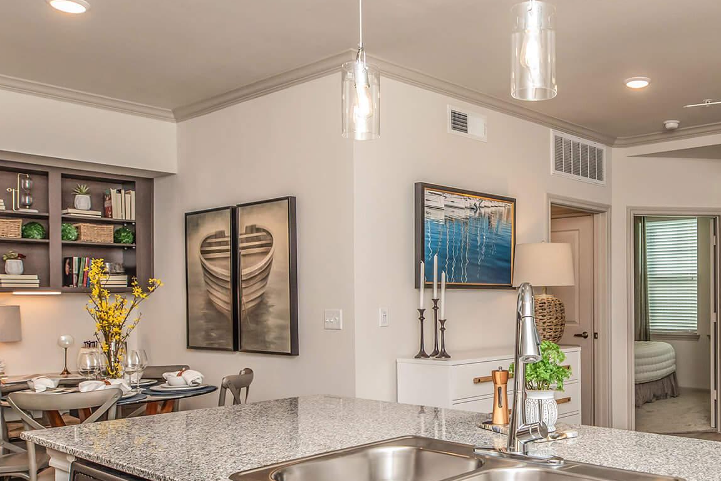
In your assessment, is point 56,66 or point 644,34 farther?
point 56,66

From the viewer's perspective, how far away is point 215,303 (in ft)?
17.1

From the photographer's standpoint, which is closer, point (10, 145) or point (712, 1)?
point (712, 1)

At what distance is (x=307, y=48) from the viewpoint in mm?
4329

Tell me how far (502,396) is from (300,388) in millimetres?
2895

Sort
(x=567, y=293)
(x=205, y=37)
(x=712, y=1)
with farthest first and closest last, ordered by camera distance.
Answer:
(x=567, y=293) > (x=205, y=37) > (x=712, y=1)

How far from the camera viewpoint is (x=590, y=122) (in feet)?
18.6

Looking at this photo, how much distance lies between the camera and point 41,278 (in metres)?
5.33

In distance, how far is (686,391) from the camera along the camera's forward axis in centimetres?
877

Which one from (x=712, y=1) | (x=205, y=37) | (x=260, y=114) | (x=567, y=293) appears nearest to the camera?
(x=712, y=1)

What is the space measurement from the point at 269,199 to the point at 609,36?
226cm

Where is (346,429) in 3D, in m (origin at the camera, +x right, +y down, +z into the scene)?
(-0.04, 0.54, 2.08)

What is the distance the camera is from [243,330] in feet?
16.4

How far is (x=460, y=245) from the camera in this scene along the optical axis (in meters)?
4.79

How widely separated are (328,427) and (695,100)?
158 inches

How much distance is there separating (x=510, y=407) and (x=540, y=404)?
0.28 metres

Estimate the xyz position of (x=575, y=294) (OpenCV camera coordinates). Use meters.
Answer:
(1.89, 0.47, 6.23)

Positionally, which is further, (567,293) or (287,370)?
(567,293)

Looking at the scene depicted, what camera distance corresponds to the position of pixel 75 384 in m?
4.32

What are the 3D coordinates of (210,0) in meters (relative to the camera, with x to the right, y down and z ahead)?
(-0.66, -1.09, 3.76)

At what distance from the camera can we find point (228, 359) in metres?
5.14

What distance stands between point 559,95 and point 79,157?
10.8ft

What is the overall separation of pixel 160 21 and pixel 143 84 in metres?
1.16
